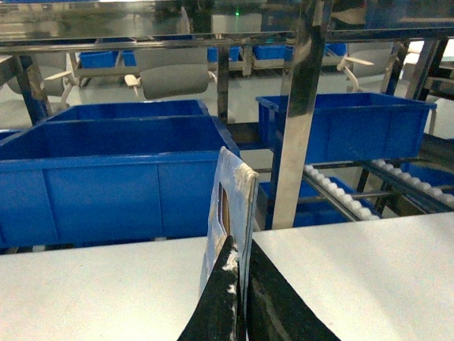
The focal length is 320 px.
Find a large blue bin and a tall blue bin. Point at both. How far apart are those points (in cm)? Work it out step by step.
Large blue bin: pixel (62, 182), depth ~ 54.9 cm
Tall blue bin: pixel (191, 107), depth ~ 114.5 cm
Difference in the image plane ~ 32.1 cm
Depth difference = 114.5 - 54.9 = 59.6 cm
Total distance = sqrt(difference in the image plane**2 + depth difference**2) = sqrt(32.1**2 + 59.6**2) = 67.7 cm
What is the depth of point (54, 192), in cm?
55.6
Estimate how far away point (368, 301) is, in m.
0.440
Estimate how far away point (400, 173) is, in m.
0.903
